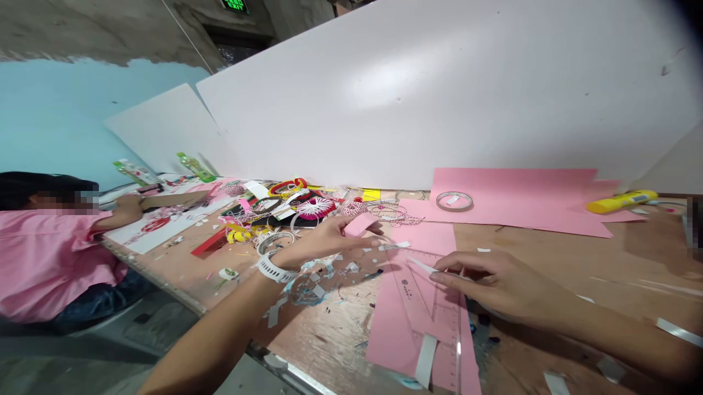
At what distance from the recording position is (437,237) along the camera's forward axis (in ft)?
1.195

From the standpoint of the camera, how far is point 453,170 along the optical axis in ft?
1.466

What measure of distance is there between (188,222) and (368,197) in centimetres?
65.3

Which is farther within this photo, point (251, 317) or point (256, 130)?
point (256, 130)

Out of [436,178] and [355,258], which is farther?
[436,178]

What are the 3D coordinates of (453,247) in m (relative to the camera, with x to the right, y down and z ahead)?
(0.189, 0.132, 0.338)

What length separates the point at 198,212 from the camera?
65.4 cm

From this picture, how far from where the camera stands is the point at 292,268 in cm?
25.4

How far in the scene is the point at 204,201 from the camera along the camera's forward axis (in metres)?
0.730

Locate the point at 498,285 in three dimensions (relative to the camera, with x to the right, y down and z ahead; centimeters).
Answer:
(15.0, 12.5, 18.2)

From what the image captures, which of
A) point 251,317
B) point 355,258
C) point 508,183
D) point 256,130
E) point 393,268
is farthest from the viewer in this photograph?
point 256,130

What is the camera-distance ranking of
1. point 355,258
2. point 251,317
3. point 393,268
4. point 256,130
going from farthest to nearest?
point 256,130 > point 355,258 > point 393,268 > point 251,317

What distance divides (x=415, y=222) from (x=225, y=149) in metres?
1.232

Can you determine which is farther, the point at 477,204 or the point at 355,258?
the point at 477,204

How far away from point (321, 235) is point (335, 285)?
0.141 m

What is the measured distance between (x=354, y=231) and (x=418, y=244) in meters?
0.159

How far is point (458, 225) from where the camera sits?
38.2 cm

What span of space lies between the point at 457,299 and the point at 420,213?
9.01 inches

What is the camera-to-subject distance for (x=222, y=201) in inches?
27.91

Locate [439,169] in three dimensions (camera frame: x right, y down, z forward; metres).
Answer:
(0.220, -0.097, 0.458)

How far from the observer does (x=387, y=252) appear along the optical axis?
1.147ft

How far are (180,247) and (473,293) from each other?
707mm

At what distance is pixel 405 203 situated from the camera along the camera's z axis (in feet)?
1.553
